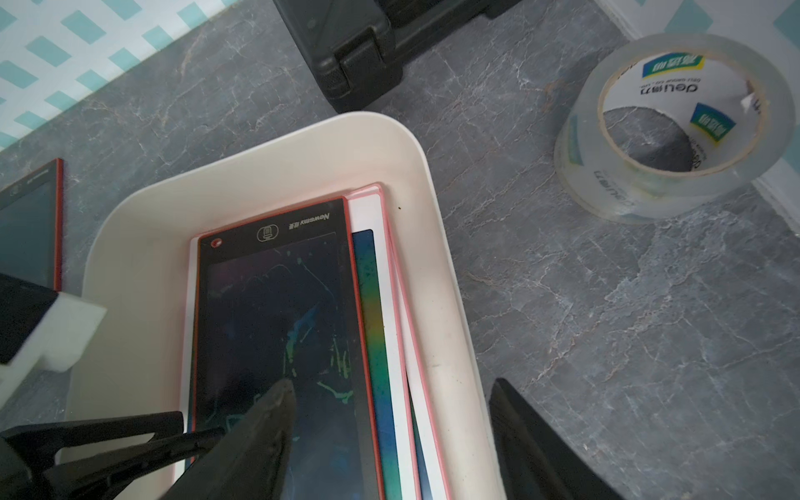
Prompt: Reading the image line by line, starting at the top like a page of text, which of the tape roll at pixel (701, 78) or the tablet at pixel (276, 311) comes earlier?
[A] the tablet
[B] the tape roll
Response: [B]

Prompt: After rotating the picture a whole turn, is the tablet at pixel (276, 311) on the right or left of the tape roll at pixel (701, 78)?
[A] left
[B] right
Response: [A]

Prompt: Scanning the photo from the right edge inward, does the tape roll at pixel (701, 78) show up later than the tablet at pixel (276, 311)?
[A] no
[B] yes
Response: [A]

